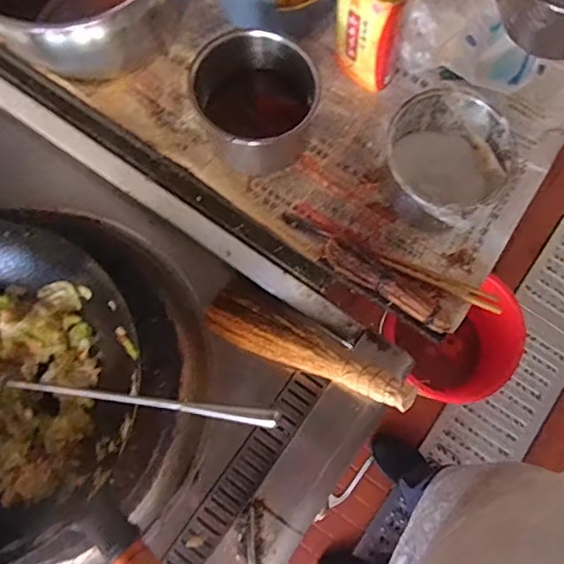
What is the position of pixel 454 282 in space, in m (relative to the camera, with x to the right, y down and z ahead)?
(0.218, 0.000, 0.654)

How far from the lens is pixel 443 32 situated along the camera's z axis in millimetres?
686

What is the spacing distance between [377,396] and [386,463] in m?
0.87

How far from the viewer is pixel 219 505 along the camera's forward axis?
0.73 m

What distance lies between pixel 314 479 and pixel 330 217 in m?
0.35

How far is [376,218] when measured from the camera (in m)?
0.70

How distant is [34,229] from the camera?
66.8 cm

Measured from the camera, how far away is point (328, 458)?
73.0cm

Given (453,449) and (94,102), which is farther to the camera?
(453,449)

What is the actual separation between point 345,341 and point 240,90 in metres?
0.36

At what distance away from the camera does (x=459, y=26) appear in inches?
26.83

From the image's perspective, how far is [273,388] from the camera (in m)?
0.87

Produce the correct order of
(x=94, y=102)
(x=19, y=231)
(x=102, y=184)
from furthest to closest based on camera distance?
(x=102, y=184) → (x=94, y=102) → (x=19, y=231)

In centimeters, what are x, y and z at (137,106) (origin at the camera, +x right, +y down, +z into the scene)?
(-19.7, -24.1, 75.4)

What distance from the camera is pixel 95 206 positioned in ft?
2.80

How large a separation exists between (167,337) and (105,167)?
29.2cm

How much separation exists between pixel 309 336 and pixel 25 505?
39.9cm

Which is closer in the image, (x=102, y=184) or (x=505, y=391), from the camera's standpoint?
(x=102, y=184)

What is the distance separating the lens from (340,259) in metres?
0.66

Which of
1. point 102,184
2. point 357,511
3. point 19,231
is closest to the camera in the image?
point 19,231

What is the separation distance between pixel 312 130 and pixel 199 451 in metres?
0.48

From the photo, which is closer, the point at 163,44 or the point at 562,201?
the point at 163,44

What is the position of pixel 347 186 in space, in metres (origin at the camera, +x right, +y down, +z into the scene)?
(0.088, -0.128, 0.709)
